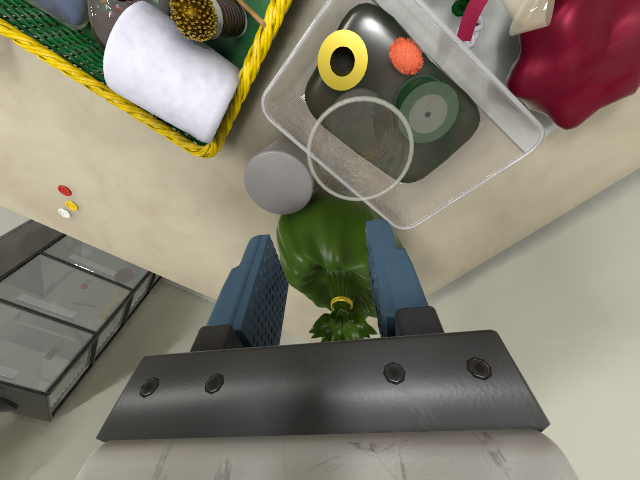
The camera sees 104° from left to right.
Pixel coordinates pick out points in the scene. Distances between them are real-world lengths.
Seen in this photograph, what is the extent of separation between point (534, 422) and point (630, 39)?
13.79 inches

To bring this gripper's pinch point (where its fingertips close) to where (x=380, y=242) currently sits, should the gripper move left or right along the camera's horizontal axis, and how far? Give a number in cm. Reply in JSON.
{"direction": "right", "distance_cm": 2.3}

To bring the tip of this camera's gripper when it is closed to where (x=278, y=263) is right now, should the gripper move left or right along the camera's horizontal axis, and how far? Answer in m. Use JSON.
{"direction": "left", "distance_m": 0.023}

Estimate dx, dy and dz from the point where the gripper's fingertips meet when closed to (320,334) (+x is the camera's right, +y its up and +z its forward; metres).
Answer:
(-0.001, -0.103, 0.166)

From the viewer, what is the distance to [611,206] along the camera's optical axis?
1.205 ft

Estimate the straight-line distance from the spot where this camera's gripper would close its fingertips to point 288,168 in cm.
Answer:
19.3

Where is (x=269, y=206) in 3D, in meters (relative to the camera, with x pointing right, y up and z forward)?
(-0.067, 0.044, 0.333)

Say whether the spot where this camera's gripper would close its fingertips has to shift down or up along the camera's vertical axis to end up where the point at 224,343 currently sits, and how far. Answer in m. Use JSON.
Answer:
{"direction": "down", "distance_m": 0.023}

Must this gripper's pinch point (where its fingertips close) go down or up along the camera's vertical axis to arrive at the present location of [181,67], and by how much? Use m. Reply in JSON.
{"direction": "up", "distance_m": 0.160}

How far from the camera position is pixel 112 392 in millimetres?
1198

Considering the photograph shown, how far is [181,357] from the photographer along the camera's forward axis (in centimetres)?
6.9

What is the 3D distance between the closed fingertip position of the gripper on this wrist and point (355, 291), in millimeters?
213

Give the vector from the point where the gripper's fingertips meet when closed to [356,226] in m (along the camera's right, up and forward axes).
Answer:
(0.045, 0.026, 0.194)

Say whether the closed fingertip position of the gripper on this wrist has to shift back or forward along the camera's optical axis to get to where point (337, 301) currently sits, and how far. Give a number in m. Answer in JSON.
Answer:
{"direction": "forward", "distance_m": 0.179}

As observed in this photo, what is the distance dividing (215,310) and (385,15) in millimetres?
310

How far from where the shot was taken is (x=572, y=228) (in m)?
0.396

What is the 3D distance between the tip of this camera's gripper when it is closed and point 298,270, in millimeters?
187

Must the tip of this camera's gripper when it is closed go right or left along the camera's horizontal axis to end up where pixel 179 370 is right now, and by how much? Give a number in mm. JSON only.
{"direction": "left", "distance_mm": 39}

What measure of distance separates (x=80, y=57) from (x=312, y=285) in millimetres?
376

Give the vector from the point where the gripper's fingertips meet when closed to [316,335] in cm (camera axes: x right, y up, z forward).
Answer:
(-0.6, -10.4, 16.6)
